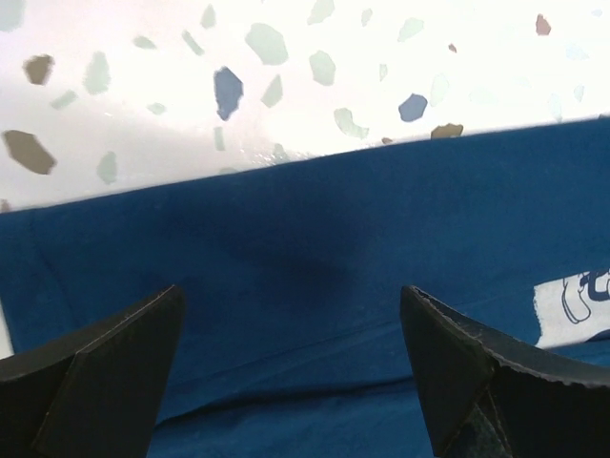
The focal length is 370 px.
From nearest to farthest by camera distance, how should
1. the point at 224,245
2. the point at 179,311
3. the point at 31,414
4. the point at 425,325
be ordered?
the point at 31,414 < the point at 425,325 < the point at 179,311 < the point at 224,245

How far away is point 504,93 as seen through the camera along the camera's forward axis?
190 millimetres

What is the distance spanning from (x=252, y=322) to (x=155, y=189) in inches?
2.97

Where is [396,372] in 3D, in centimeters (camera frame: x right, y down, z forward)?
(4.7, 7.7, 20.3)

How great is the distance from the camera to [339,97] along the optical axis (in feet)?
0.569

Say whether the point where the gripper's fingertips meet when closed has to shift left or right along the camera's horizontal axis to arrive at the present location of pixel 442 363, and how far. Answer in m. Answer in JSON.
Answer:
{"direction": "right", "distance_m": 0.045}

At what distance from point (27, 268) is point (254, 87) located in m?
0.123

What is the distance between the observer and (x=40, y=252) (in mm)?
153

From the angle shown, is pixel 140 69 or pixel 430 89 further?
pixel 430 89

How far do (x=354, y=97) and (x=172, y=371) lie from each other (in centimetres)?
15.4

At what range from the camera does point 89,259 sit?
158mm

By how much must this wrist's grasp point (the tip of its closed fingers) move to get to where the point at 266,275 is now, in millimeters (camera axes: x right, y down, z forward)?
(-13, -4, 30)

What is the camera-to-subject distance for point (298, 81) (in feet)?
0.552

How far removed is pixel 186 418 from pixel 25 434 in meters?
0.129

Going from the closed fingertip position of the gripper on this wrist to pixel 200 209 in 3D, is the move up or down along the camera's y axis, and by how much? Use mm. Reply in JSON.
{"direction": "up", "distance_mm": 34}

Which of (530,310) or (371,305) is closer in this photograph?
(371,305)

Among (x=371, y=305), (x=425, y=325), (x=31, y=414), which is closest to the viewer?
(x=31, y=414)

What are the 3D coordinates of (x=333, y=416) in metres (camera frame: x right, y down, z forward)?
(0.011, 0.097, 0.194)

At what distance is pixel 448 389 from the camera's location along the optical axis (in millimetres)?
99

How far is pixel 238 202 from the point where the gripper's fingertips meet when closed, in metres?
0.050

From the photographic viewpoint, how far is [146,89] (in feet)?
0.511

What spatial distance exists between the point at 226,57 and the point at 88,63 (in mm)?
56

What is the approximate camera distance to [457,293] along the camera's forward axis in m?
0.202

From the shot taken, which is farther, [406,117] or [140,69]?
[406,117]

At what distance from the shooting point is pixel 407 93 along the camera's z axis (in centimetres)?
18.0

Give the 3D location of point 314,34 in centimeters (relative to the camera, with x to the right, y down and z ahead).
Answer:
(0.1, -8.9, 16.6)

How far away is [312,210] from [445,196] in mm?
70
